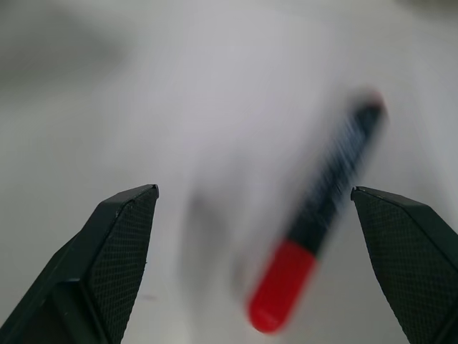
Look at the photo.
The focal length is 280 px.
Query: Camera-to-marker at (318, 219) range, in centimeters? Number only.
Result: 12.5
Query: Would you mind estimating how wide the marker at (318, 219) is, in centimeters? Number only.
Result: 1.5
